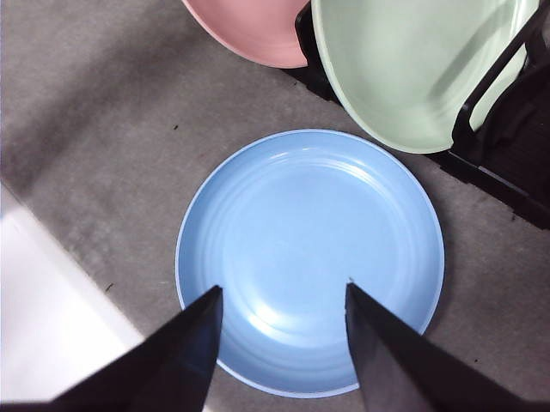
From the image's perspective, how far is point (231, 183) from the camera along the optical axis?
0.326 m

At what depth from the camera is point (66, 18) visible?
0.452 metres

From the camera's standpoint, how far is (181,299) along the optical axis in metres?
0.291

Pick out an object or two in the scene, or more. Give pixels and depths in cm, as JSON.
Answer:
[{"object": "green plate", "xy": [412, 69], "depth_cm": 29.0}, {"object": "blue plate", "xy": [309, 258], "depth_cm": 30.6}, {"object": "white strip", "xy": [47, 326], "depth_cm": 33.7}]

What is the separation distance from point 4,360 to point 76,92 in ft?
0.878

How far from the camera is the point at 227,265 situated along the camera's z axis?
320 mm

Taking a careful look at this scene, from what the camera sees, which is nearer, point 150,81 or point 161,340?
point 161,340

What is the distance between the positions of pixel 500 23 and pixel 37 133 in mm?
442

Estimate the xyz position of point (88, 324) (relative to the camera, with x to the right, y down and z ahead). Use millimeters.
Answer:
(-163, 101, 330)

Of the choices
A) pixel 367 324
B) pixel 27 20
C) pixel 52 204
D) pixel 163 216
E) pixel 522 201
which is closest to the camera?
pixel 367 324

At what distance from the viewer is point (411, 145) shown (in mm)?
275

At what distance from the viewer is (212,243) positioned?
322 mm

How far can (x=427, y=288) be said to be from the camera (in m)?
0.269

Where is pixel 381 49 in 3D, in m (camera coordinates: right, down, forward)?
(0.070, -0.109, 0.273)

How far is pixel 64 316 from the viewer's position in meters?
0.337

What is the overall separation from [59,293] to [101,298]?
0.043m

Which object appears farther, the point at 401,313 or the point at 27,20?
the point at 27,20

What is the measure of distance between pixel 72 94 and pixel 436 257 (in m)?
0.390
